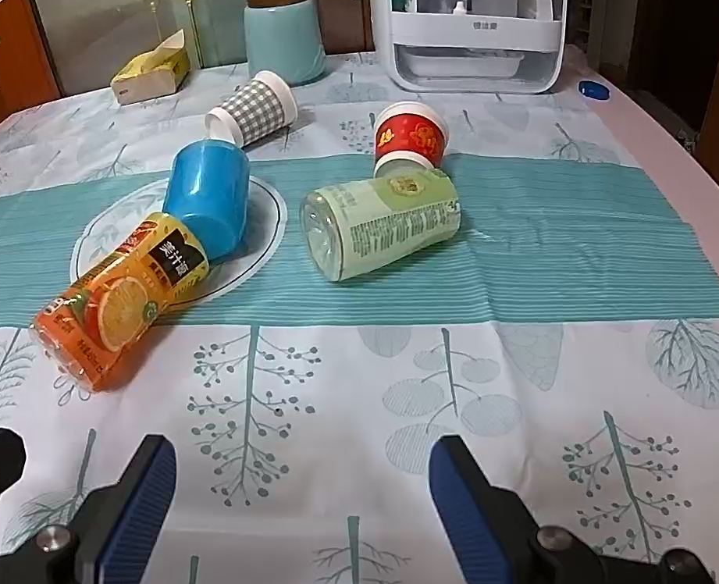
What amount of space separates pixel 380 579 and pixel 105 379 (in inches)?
8.64

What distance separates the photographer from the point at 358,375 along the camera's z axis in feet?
0.957

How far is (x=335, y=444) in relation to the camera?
258 mm

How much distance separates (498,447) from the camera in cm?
25.4

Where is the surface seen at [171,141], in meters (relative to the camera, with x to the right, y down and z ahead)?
(-0.226, -0.188, 0.534)

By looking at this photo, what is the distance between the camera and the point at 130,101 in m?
0.646

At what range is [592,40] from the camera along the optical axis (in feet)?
8.224

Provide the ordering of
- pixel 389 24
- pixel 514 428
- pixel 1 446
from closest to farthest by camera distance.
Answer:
pixel 1 446 < pixel 514 428 < pixel 389 24

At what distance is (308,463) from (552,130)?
482 millimetres

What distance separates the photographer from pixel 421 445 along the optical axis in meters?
0.257

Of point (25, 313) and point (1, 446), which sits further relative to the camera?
point (25, 313)

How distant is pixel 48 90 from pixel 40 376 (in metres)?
0.743

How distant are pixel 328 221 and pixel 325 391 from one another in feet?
0.362

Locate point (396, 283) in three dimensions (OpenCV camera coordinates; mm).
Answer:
(27, -7, 348)

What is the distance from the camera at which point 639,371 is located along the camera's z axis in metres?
0.285

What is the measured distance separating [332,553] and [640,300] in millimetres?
291

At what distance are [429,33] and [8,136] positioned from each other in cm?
70.6

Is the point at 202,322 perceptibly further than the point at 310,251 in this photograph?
No

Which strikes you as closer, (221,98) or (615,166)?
(615,166)

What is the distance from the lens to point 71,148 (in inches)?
21.97

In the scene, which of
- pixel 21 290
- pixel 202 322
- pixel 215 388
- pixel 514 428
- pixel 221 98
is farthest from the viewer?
pixel 221 98

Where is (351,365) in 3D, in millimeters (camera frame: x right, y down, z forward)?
(-5, 46, 297)

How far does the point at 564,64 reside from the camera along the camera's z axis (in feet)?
2.351
